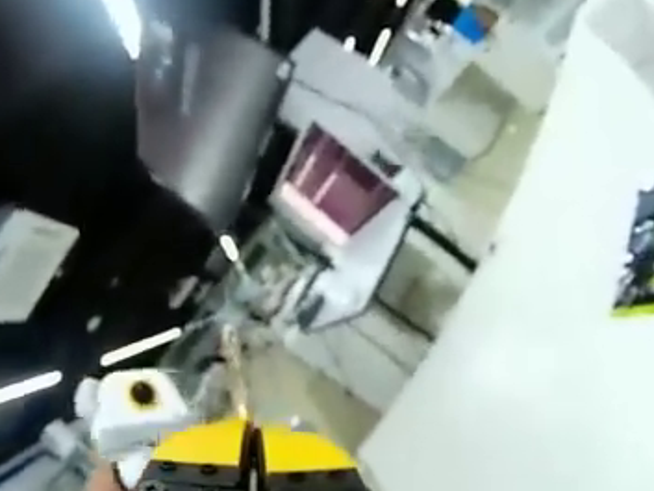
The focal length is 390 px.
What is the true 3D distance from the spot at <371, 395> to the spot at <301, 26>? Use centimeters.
419.8 cm
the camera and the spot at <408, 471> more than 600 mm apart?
nope
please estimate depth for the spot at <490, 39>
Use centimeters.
225.3 cm
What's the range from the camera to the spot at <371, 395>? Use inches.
73.7 in
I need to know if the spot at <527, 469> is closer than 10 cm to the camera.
nope
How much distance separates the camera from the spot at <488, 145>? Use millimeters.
3239 mm
